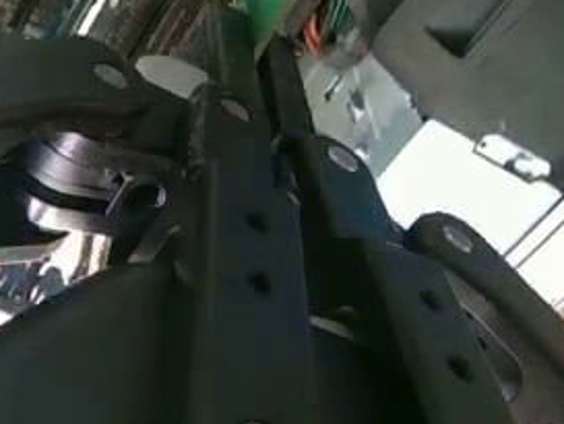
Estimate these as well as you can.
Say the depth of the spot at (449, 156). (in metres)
0.32 m
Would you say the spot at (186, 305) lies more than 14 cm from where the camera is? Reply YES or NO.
NO
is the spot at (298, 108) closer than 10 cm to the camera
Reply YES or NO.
NO
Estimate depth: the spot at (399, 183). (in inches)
13 in
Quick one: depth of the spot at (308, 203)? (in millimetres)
123 mm
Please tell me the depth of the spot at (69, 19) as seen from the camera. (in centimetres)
38 cm
